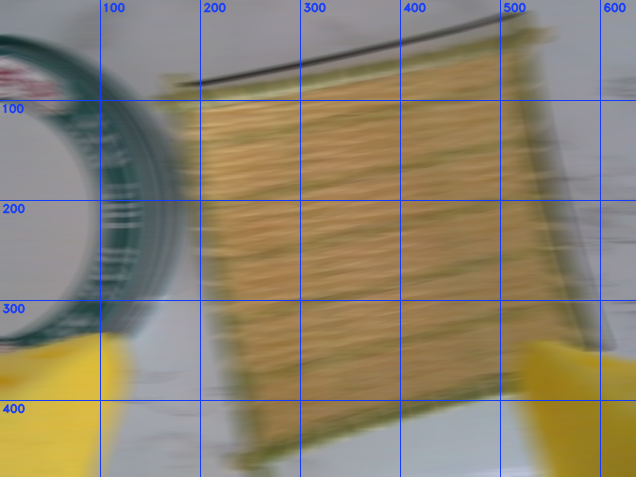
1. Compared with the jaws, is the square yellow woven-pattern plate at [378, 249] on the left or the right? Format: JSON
{"result": "right"}
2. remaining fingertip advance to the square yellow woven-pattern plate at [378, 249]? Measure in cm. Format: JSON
{"result_cm": 13.3}
